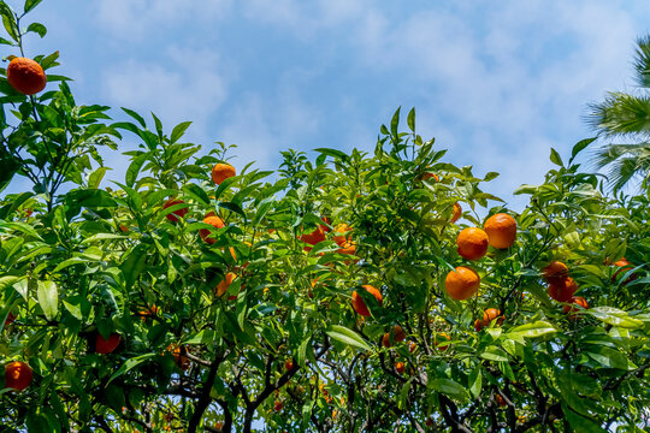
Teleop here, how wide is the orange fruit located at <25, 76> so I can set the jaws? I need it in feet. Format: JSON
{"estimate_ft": 0.3}
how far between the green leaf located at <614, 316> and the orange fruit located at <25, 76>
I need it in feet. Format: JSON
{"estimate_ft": 3.7}
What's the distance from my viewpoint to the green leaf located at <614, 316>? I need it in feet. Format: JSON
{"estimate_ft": 4.0}
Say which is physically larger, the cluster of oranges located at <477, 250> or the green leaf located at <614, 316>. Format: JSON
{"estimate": "cluster of oranges"}
